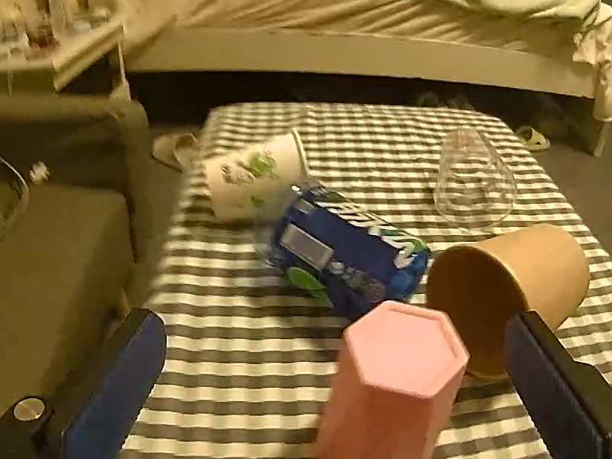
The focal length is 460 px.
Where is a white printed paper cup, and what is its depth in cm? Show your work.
Pixel: (249, 182)
Opposite edges: (211, 198), (306, 166)
Apparent size = √((306 − 211)² + (198 − 166)²) = 100 px
Actual size ≈ 8.0 cm
Depth = focal length × actual size ÷ apparent size = 460 × 8.0 ÷ 100 = 36.8 cm
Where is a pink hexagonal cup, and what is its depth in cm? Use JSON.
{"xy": [401, 360], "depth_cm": 17.5}
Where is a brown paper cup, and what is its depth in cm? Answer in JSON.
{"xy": [529, 269], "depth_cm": 24.2}
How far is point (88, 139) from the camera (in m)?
0.739
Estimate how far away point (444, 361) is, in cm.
17.5
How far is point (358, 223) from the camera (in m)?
0.290
